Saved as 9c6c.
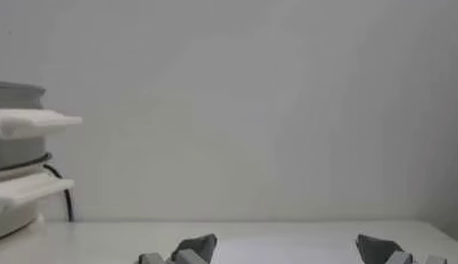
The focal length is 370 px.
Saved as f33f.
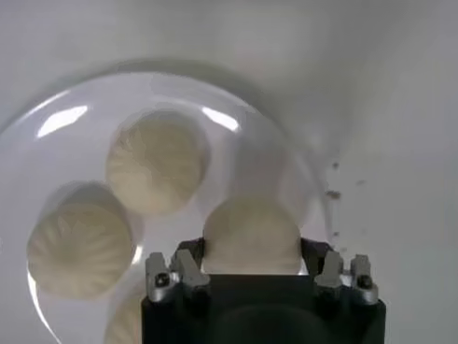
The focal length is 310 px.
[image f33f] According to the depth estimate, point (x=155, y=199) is twenty-five centimetres from the camera.
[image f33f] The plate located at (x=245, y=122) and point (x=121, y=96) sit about eleven centimetres from each other.
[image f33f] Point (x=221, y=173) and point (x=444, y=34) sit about twenty-eight centimetres from each other.
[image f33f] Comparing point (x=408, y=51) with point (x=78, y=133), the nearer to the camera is point (x=78, y=133).
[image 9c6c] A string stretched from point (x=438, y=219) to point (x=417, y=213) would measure four centimetres.
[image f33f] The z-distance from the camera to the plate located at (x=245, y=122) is twenty-eight centimetres.
